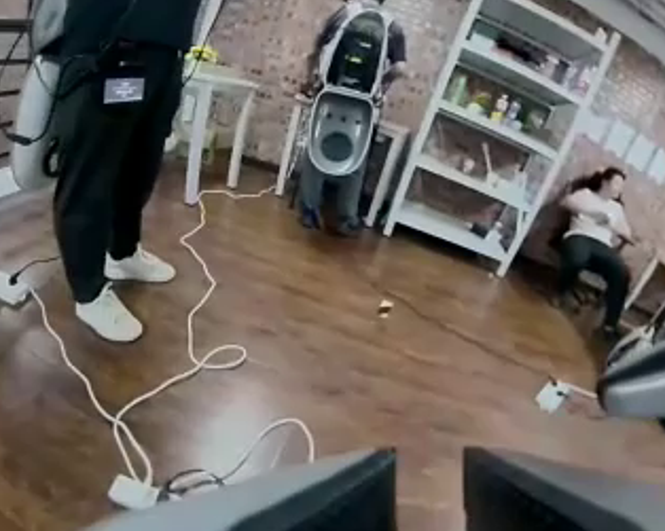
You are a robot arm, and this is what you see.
Distance of the spot at (x=193, y=405) from camera < 200 centimetres? yes
What's the 3D distance the spot at (x=280, y=388) to the spot at (x=435, y=229)? In centimetres, please. Roughly is fine. Spell it out. one hundred sixty-two centimetres
Which one's nearer, the spot at (x=280, y=388) or the spot at (x=259, y=252)? the spot at (x=280, y=388)
How far away from the viewer does the spot at (x=428, y=199) sit? In centimetres, please. Roughly is fine. Spell it out. two hundred sixty centimetres
